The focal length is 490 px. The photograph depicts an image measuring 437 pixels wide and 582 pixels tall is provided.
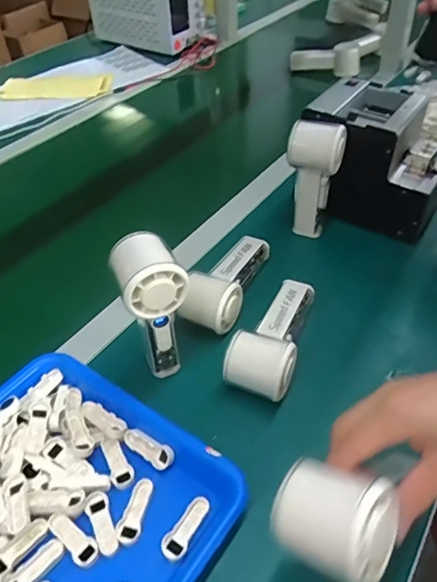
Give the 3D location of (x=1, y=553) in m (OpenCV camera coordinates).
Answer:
(-0.164, 0.199, 0.372)

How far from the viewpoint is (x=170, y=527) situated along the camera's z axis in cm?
39.1

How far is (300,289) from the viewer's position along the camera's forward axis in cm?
54.0

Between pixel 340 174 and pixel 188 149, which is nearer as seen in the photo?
pixel 340 174

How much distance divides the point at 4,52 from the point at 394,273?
95.26 inches

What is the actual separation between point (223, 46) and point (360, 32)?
36.8 cm

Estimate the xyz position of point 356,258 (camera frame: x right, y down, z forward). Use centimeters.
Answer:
(18.2, -4.4, 63.9)

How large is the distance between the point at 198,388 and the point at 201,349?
0.042 metres

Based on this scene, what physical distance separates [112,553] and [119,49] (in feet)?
3.845

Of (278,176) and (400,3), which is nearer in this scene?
(278,176)

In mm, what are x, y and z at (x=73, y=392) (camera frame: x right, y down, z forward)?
(-141, 99, 477)

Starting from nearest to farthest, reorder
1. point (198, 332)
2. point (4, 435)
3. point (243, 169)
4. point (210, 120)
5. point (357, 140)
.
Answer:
1. point (4, 435)
2. point (198, 332)
3. point (357, 140)
4. point (210, 120)
5. point (243, 169)

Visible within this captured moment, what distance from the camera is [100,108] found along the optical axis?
1.029m

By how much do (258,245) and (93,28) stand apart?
99.2cm

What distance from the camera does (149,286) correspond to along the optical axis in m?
0.397

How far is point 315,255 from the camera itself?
2.105 feet

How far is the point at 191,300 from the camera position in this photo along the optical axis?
52.6cm

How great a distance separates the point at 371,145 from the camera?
0.585 metres

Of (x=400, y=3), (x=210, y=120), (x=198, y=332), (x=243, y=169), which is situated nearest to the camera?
(x=198, y=332)

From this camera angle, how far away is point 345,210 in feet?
2.167

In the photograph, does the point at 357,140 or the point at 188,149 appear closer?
the point at 357,140

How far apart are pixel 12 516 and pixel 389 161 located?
53.3 centimetres

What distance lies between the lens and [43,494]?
0.398m
